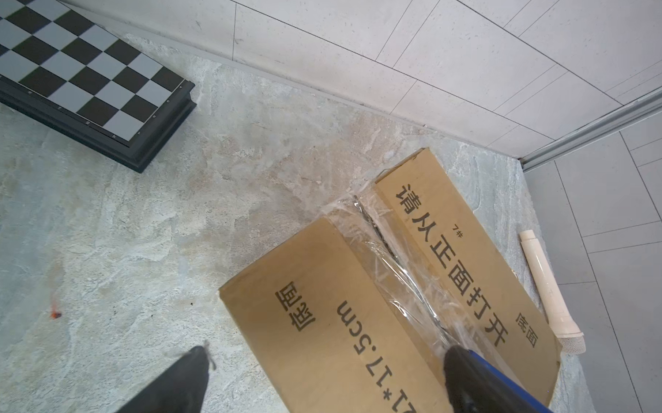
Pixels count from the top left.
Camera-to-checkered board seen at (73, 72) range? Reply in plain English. Somewhere near 27.5 cm.
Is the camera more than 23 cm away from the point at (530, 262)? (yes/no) yes
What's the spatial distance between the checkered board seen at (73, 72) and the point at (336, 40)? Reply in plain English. Around 35.0 cm.
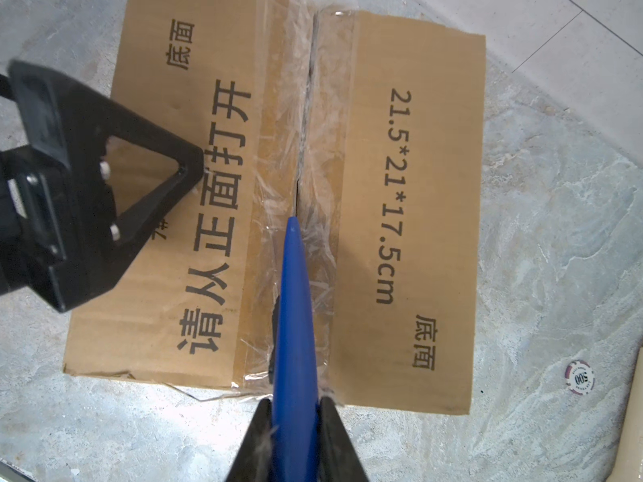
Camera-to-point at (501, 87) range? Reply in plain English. Somewhere near 43.2 cm.
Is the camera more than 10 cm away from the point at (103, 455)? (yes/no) yes
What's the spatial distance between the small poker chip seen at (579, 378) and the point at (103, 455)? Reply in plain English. Around 58.6 cm.
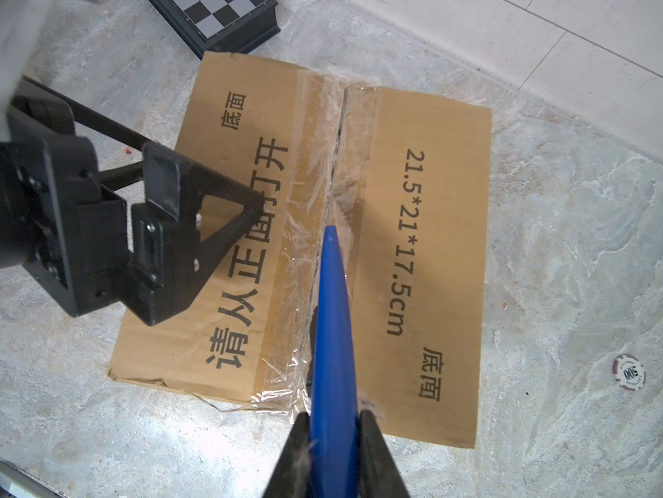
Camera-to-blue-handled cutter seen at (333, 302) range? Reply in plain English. Somewhere near 10.1 cm.
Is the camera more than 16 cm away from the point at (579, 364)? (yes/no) yes
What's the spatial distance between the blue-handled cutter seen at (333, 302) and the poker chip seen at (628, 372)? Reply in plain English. Around 46.8 cm.
